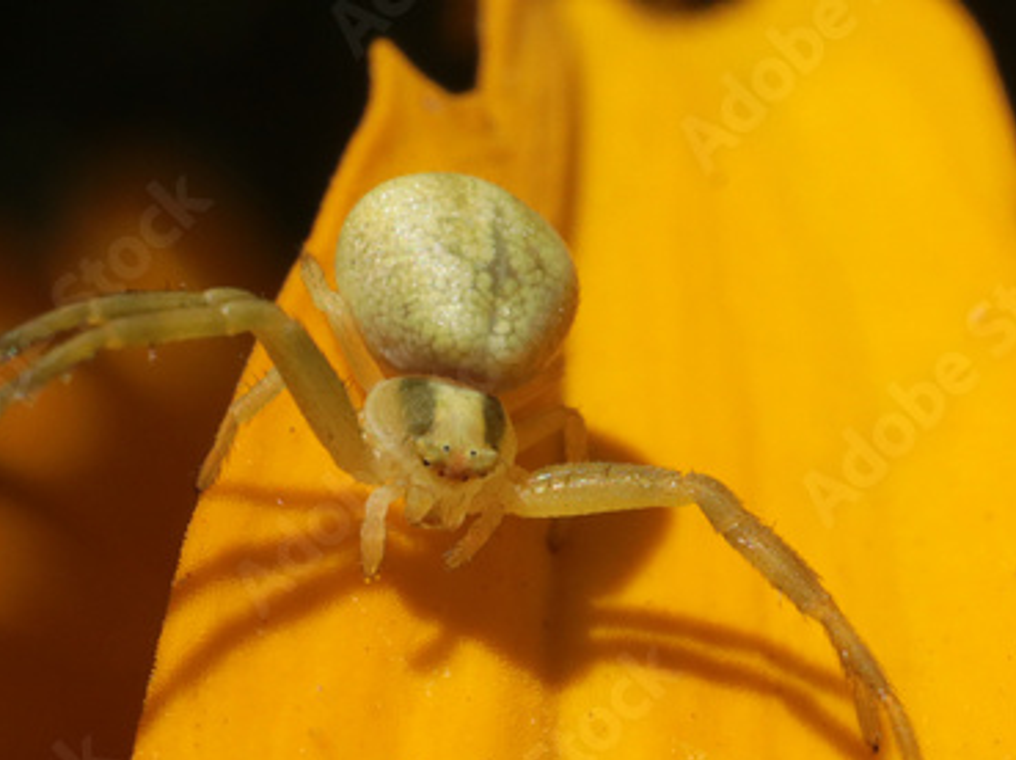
Distance of the crab spider seen at (433, 389) from camera < 100 millimeters?
yes

How far from pixel (557, 576) is the crab spider seen at (433, 389)? No need to be exact.
4 millimeters

Please report the distance between the lens and pixel (901, 364). No need to be exact.
43 millimeters

What depth would a depth sensor at the camera report for pixel (871, 67)? No need to be exact.
47 millimeters

Please compute the straight-line distance between pixel (901, 364) and pixel (23, 67). No need to be exact.
17 millimeters

How far off is pixel (557, 576) from whoever took this picture? No need to be exact.
41 millimeters

